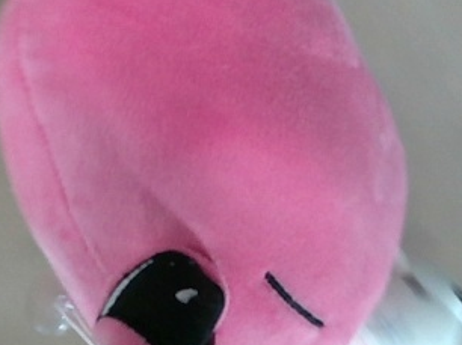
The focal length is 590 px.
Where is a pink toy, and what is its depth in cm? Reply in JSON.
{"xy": [190, 106], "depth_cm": 18.0}
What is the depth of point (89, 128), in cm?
17.9
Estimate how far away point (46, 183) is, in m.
0.182
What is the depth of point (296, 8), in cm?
21.6
